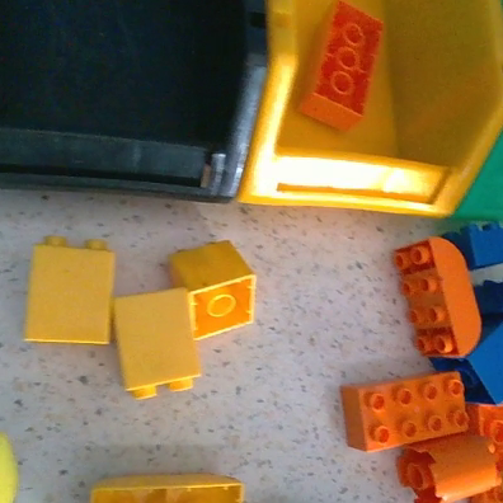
check: width of the yellow brick near x=71, y=278 < 15 millimeters? Yes or no?
=> no
Estimate, in the real 3D scene, the distance from the yellow bin near x=442, y=98 to the yellow brick near x=71, y=278.
=> 206 millimeters
Quick one: the yellow bin or the yellow brick near x=71, y=278, which is farther out from the camera?
=> the yellow bin
